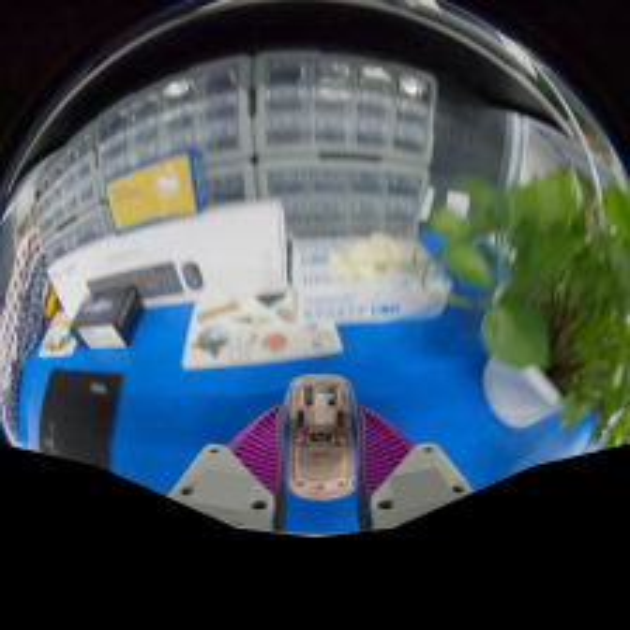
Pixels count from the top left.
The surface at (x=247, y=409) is 0 millimeters above the tabletop.
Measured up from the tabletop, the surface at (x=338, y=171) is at 178 millimeters.
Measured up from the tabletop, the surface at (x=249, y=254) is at 76 millimeters.
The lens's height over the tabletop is 244 millimeters.
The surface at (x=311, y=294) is 57 millimeters above the tabletop.
